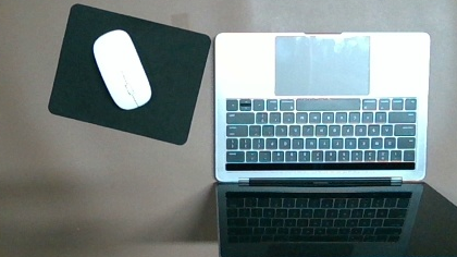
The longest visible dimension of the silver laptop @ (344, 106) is 0.302 m.
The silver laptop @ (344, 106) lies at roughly 0.598 m from the camera.
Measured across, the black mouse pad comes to 0.208 m.
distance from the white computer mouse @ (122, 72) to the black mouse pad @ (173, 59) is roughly 0.076 m
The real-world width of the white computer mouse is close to 0.057 m.
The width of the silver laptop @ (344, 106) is 0.206 m.
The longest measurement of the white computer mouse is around 0.113 m.
